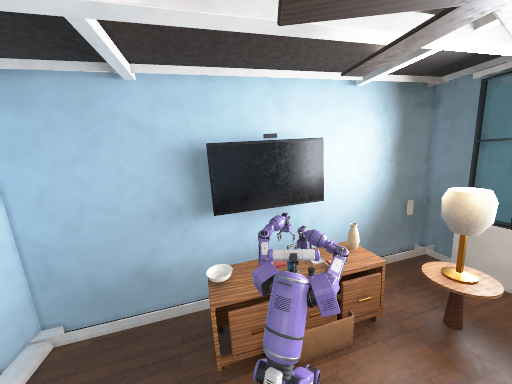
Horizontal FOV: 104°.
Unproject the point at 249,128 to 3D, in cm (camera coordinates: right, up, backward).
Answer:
(-8.6, 84.3, -268.1)

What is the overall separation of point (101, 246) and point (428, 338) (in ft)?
12.291

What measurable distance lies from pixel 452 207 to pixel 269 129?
2.136 metres

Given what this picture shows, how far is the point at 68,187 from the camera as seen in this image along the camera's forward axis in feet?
7.386

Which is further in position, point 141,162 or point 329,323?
point 141,162

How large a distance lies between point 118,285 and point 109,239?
2.027 ft

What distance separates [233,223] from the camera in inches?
111.35

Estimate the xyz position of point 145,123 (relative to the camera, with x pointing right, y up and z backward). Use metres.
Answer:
(-1.288, 0.798, -2.353)

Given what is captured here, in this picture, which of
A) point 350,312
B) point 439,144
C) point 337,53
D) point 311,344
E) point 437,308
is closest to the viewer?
point 311,344

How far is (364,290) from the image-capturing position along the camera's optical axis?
2.090 meters

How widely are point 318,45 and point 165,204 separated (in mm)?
2458

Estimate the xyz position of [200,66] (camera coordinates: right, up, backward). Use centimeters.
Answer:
(-63.3, 143.1, -230.2)

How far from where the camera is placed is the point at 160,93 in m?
2.346

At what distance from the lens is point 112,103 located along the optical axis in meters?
2.238

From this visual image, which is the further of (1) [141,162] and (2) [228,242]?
(2) [228,242]

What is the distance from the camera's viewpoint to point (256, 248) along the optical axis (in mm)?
2983

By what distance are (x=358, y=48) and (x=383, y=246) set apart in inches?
124.81

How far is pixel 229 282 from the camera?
194.4 centimetres

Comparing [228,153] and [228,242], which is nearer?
[228,153]

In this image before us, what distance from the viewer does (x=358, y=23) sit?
140.0cm

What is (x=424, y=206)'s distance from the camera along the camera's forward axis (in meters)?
3.767

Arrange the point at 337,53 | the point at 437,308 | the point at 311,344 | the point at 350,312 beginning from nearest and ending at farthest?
the point at 311,344
the point at 350,312
the point at 337,53
the point at 437,308

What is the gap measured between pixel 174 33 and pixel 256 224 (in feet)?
7.488
